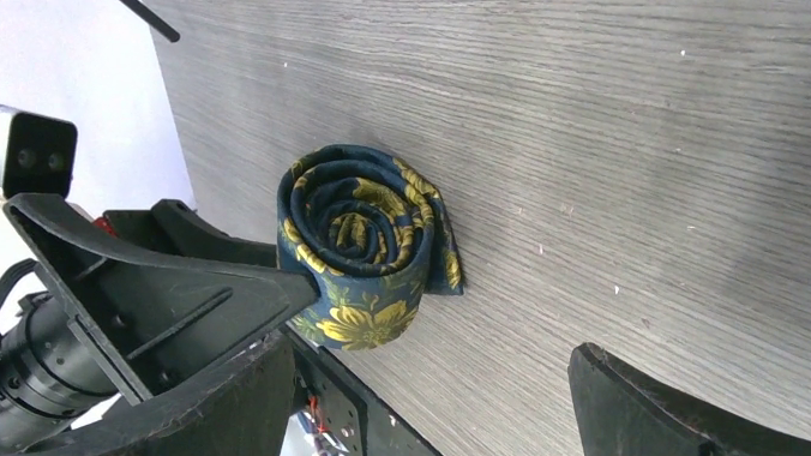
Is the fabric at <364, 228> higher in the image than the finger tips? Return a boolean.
True

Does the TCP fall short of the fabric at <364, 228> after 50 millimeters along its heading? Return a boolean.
True

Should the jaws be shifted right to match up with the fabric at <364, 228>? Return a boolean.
False

